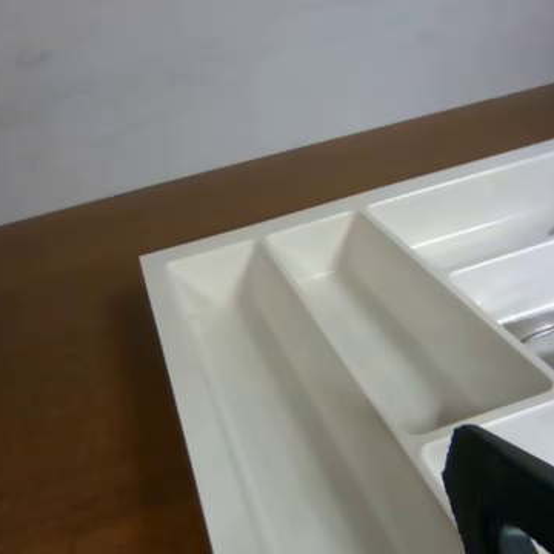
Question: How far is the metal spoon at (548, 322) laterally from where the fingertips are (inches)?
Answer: 8.5 inches to the right.

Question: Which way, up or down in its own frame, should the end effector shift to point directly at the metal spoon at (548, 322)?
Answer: It's down.

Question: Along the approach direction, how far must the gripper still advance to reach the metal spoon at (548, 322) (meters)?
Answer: That'd be 0.203 meters.

